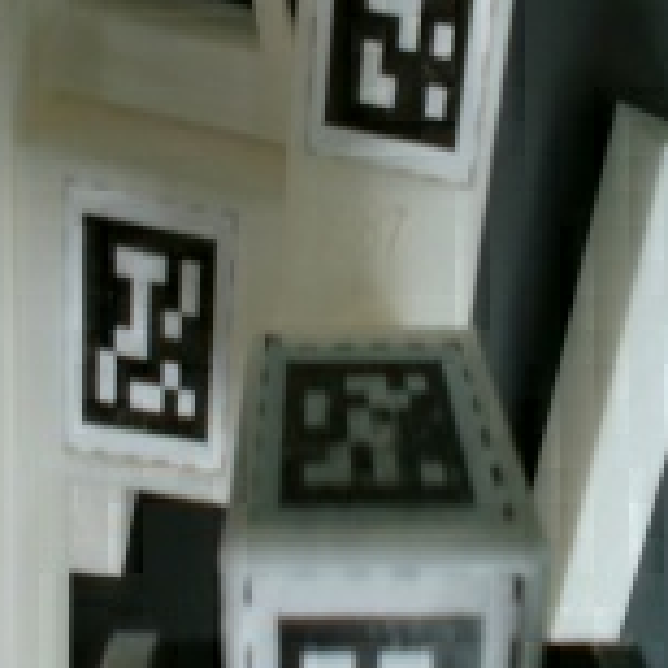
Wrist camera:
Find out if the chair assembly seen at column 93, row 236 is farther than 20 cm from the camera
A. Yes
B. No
B. No
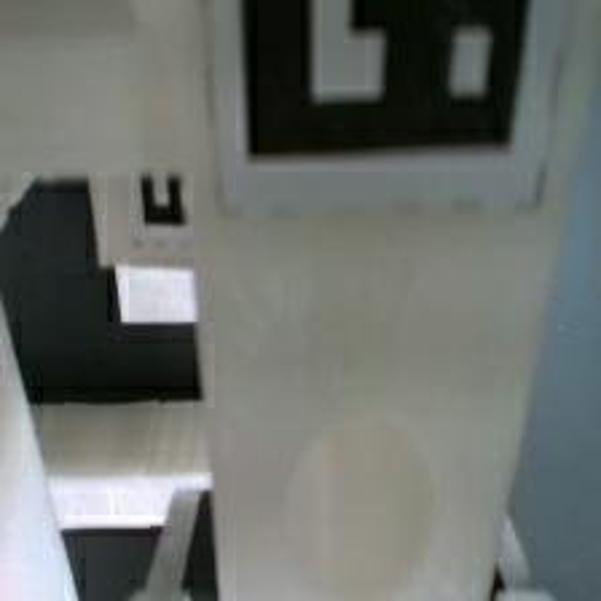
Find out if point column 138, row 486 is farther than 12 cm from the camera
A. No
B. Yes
B. Yes
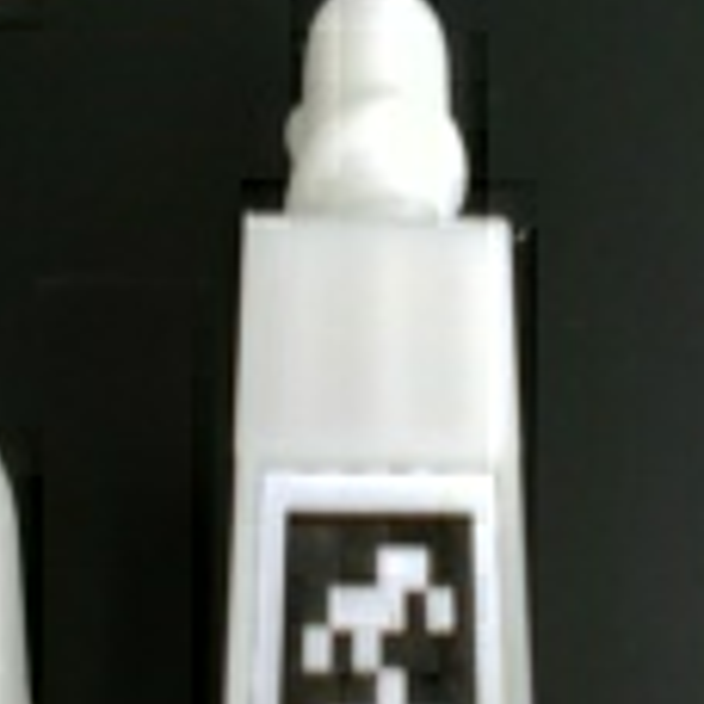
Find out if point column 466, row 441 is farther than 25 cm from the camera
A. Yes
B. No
B. No
